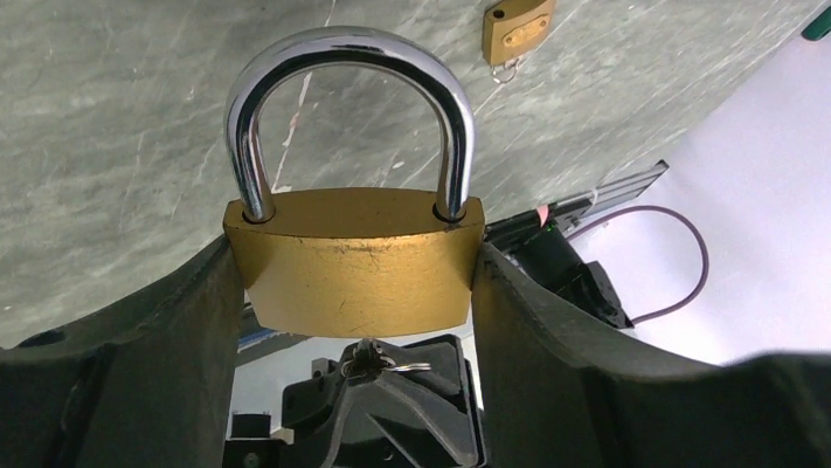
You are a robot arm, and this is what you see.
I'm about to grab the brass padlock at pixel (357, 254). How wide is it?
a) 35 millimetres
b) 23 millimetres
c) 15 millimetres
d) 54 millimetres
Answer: d
